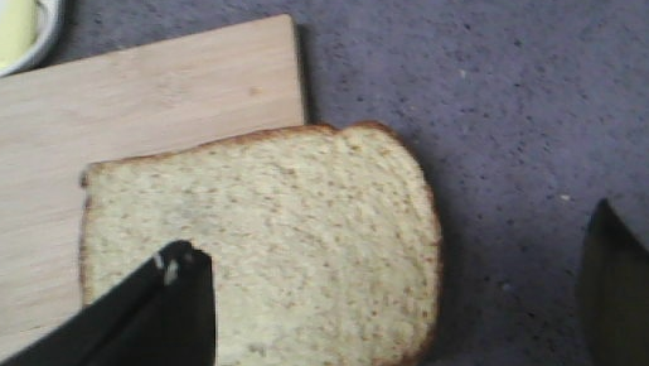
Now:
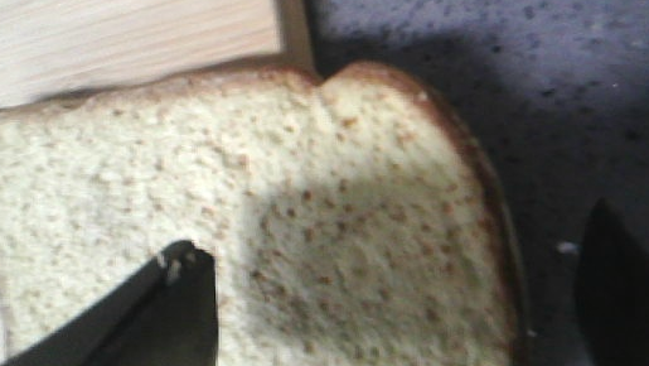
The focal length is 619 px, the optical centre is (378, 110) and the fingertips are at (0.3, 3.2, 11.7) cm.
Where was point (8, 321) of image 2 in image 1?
[86, 297]
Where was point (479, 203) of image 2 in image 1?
[422, 178]
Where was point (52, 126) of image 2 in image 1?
[160, 164]
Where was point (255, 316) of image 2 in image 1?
[294, 252]
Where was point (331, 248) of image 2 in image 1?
[343, 208]
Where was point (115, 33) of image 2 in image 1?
[195, 127]
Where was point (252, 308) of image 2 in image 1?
[292, 248]
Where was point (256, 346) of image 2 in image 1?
[293, 269]
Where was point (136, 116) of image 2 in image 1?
[226, 153]
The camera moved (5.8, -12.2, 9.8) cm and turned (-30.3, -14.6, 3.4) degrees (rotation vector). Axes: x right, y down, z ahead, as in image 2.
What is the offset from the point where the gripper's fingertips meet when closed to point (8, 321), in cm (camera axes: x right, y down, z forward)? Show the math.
Match in image 1: (86, 297)
Lens distortion: small
With the camera's turn undone = (86, 297) rotated by (30.3, 14.6, -3.4) degrees = (269, -30)
Disparity in y = -30 − 321 = -351 px
Pixels from centre = -30 − 110 = -140 px
Depth = (focal length × move down − pixels from centre × move ahead) / disparity = (619 × (-12.2) − (-140) × 9.8) / (-351) = (-7551.8 − (-1372)) / (-351) = -6179.8 / (-351) = 17.6 cm
Right of the camera ≈ -10.4 cm
Down from the camera ≈ 5.9 cm
Offset = (right, down, depth) − fingertips = (-10.4, 5.9, 17.6) − (0.3, 3.2, 11.7) = (-10.7, 2.7, 5.9) cm
Between the fingers? no
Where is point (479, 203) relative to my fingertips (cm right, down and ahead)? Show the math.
Match in image 1: (422, 178)
Lens distortion: small
With the camera's turn undone = (422, 178) rotated by (30.3, 14.6, -3.4) degrees = (597, -183)
Disparity in y = -183 − 203 = -386 px
Pixels from centre = -183 − 110 = -293 px
Depth = (focal length × move down − pixels from centre × move ahead) / disparity = (619 × (-12.2) − (-293) × 9.8) / (-386) = (-7551.8 − (-2871.4)) / (-386) = -4680.4 / (-386) = 12.1 cm
Right of the camera = (x − centre x) × depth / focal length = (479 − 378) × 12.1 / 619 = 2.0 cm
Down from the camera = (y − centre y) × depth / focal length = (203 − 110) × 12.1 / 619 = 1.8 cm
Offset = (right, down, depth) − fingertips = (2.0, 1.8, 12.1) − (0.3, 3.2, 11.7) = (1.7, -1.4, 0.4) cm
Between the fingers? maybe
